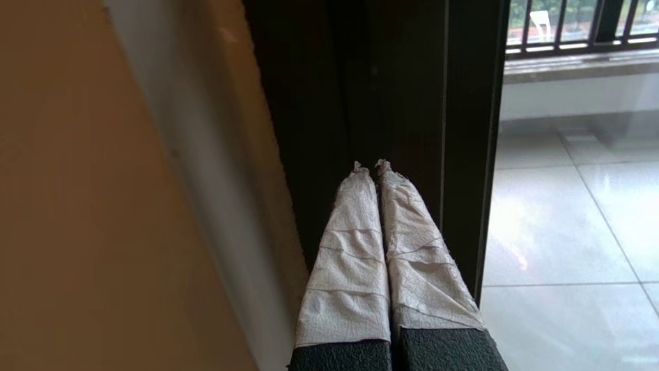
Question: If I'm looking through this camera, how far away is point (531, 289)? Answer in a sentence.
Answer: That's 4.2 ft.

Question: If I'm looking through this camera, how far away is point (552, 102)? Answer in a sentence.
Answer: That's 5.7 ft.

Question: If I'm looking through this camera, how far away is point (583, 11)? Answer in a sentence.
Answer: That's 5.6 ft.

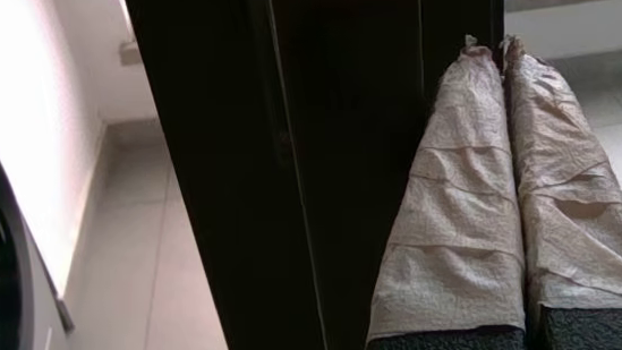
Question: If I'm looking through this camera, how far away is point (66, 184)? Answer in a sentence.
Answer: That's 5.0 ft.

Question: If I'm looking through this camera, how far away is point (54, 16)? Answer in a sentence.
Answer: That's 5.4 ft.

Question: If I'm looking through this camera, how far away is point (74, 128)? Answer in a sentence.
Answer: That's 5.3 ft.

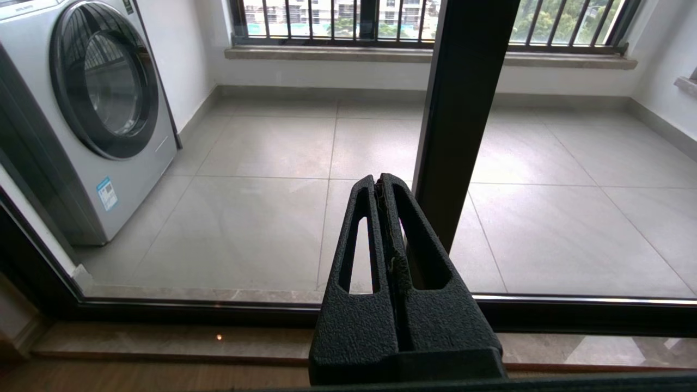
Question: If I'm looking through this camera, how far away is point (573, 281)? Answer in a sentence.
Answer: That's 3.7 ft.

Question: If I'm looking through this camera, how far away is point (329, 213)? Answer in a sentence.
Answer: That's 4.5 ft.

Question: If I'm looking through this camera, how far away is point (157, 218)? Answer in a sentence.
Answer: That's 4.2 ft.

